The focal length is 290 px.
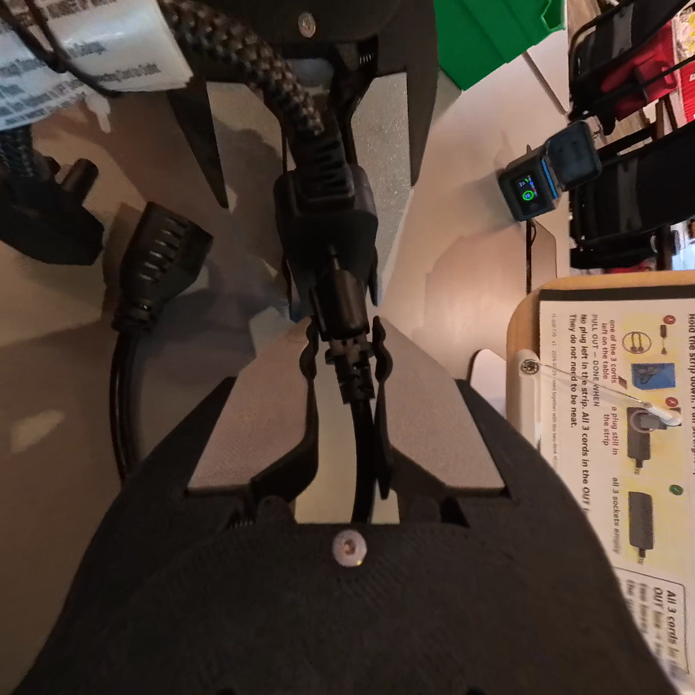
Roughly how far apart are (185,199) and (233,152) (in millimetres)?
80

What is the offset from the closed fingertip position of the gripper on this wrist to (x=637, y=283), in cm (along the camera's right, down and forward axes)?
(21.6, -3.3, 6.4)

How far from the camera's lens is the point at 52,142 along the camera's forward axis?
0.14 meters

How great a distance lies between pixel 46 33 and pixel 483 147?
454 millimetres

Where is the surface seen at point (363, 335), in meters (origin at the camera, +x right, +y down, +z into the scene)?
(0.007, -0.005, 0.123)

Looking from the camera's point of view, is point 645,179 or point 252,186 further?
point 645,179

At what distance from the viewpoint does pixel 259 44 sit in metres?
0.07

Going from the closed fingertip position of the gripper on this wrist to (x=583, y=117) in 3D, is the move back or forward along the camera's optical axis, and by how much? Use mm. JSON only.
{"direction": "forward", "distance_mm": 1632}

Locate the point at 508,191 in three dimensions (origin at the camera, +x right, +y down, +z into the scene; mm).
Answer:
(221, -214, 400)

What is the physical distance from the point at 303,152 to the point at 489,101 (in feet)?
1.53

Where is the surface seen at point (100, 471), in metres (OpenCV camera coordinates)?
(-0.122, 0.061, 0.144)

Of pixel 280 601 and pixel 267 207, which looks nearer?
pixel 280 601

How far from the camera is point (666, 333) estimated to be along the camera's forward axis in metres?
0.21

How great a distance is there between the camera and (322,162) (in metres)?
0.09

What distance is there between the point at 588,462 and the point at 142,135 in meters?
0.35

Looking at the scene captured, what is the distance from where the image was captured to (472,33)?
0.29 m

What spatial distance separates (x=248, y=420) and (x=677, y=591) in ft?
0.96

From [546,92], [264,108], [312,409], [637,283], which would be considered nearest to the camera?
[312,409]

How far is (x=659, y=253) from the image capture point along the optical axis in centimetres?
165.6

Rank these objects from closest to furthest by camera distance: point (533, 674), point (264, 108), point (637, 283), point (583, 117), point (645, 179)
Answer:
1. point (533, 674)
2. point (264, 108)
3. point (637, 283)
4. point (645, 179)
5. point (583, 117)

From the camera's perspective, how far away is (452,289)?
1.068 ft

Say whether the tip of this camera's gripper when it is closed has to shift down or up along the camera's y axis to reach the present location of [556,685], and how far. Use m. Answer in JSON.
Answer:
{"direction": "down", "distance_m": 0.057}

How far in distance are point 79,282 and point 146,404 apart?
68mm

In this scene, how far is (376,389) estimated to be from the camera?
231 mm

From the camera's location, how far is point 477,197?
36.9cm

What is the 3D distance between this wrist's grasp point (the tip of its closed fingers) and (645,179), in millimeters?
2277
